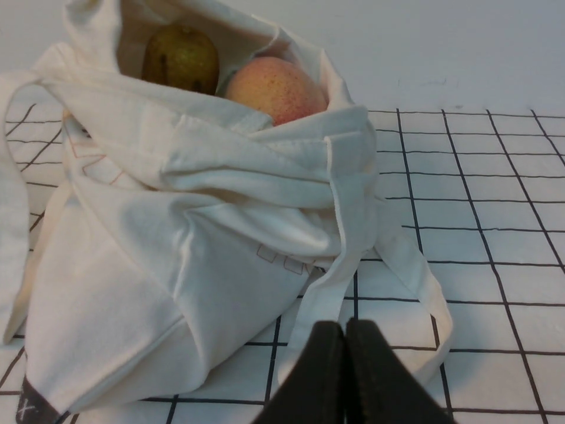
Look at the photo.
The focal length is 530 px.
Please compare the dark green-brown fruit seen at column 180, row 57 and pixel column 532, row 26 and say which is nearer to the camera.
The dark green-brown fruit seen at column 180, row 57
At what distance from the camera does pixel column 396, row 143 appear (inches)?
19.7 inches
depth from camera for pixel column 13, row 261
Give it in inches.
11.8 inches
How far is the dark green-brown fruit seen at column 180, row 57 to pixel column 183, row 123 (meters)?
0.116 meters
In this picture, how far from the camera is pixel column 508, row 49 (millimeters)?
522 millimeters
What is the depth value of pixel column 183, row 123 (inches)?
9.4 inches
